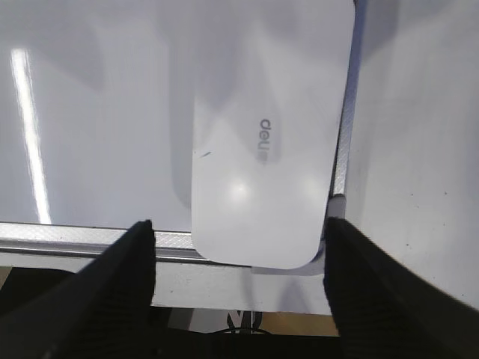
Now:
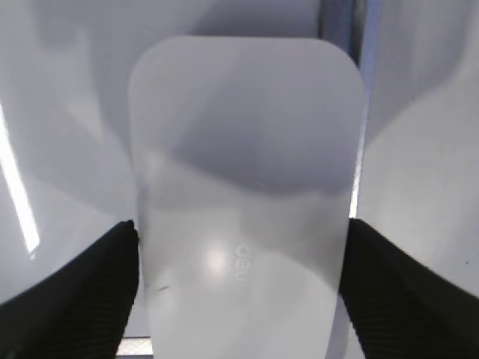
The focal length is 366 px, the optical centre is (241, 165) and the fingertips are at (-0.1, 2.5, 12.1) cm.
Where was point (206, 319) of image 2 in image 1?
[237, 175]
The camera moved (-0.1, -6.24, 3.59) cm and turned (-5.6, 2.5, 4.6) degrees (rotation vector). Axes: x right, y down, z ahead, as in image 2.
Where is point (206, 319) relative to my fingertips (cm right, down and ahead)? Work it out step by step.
Match in image 1: (237, 175)
Lens distortion: small
With the camera's turn undone = (237, 175) rotated by (5.6, -2.5, -4.6) degrees = (220, 140)
Parallax in y = 140 - 319 = -179 px
Pixels from centre = 140 - 165 = -25 px
Depth = (focal length * move down - pixels from centre * move ahead) / parallax = (366 * (-6.24) - (-25) * 3.59) / (-179) = (-2283.84 - (-89.75)) / (-179) = -2194.09 / (-179) = 12.3 cm
Right of the camera = (x - centre x) * depth / focal length = (206 - 241) * 12.3 / 366 = -1.2 cm
Down from the camera = (y - centre y) * depth / focal length = (319 - 165) * 12.3 / 366 = 5.2 cm
From the fingertips = (right, down, depth) - fingertips = (-1.2, 5.2, 12.3) - (-0.1, 2.5, 12.1) = (-1.1, 2.7, 0.2) cm
Would closing now pinch that exact spot? no
